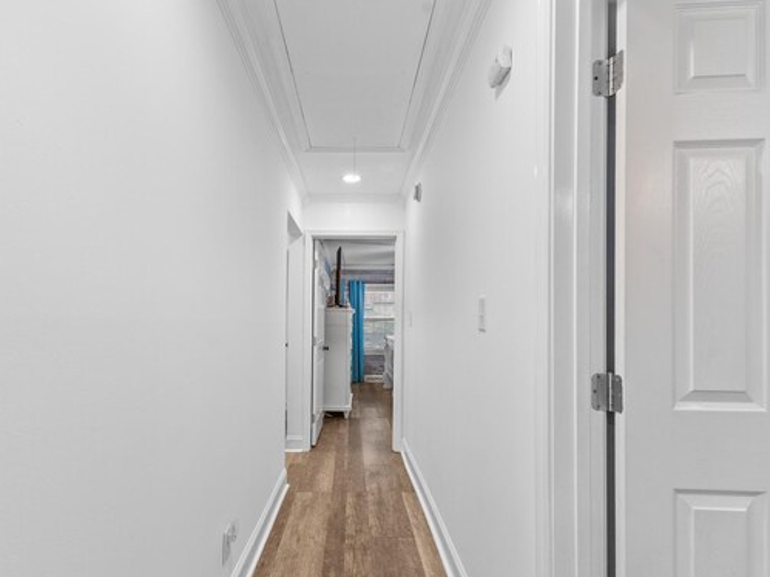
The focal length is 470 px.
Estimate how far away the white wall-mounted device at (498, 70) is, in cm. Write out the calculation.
Edges: (506, 46), (495, 89)
Real size ~ 14.3 cm
Apparent size = sqrt((506 - 495)**2 + (89 - 46)**2) = 44 px
Depth = focal length * real size / apparent size = 470 * 14.3 / 44 = 152.8 cm
